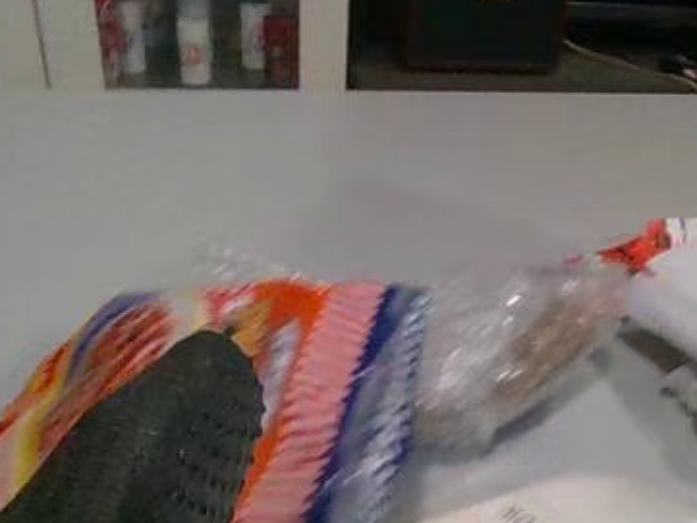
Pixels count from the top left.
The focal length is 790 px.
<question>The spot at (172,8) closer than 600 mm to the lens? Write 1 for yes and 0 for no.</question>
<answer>0</answer>
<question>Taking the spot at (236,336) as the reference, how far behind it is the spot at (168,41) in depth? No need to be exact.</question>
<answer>811 mm</answer>
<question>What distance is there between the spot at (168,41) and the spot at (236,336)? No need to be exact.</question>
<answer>884 mm</answer>
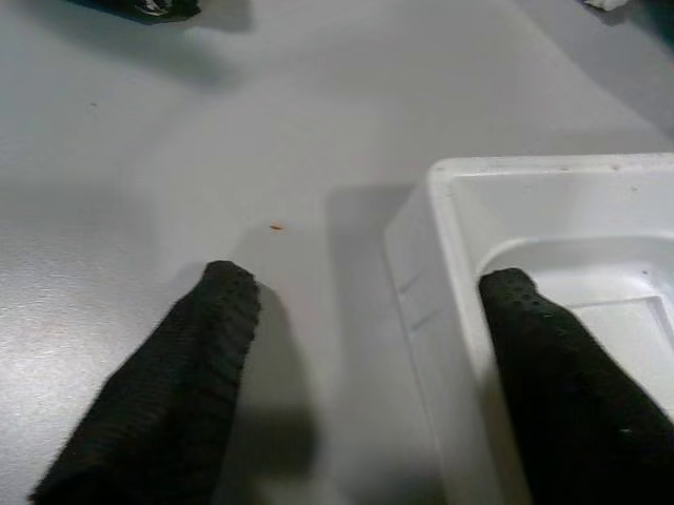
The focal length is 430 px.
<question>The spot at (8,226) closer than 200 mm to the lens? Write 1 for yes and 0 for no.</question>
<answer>1</answer>
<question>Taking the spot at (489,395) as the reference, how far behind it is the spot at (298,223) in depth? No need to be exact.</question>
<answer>40 mm</answer>
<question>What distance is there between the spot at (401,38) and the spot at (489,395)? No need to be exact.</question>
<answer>120 mm</answer>
